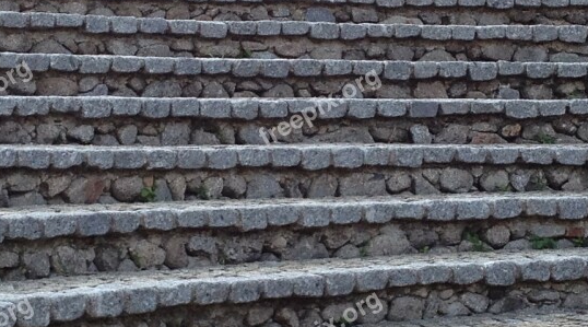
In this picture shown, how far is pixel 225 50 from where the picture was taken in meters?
8.83

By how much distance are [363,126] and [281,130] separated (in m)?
0.68

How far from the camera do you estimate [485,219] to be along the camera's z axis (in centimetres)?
698

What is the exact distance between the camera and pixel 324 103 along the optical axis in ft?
25.5

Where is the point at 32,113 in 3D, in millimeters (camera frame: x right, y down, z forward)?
(-1767, -341, 7054)

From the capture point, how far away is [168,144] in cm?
752

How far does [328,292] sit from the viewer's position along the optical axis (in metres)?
6.09

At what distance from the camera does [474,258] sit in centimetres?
671

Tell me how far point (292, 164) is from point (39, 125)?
176cm

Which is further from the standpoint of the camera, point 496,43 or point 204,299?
point 496,43

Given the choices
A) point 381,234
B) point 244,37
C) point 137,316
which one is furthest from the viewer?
point 244,37

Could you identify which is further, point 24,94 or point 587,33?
point 587,33

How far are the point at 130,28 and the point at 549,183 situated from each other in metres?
3.60

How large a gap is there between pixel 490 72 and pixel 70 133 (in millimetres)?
3499

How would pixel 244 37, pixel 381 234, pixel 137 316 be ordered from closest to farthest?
pixel 137 316 → pixel 381 234 → pixel 244 37

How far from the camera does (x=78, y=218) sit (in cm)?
599

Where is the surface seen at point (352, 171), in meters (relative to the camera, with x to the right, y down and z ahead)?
(0.41, 0.05, 7.29)

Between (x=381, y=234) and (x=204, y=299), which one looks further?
(x=381, y=234)

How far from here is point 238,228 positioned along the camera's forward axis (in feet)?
21.3

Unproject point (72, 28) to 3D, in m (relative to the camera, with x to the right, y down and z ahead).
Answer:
(-1.79, -1.09, 8.42)

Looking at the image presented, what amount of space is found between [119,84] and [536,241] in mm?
3358

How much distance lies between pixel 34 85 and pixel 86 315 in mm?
2887

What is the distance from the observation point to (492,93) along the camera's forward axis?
341 inches
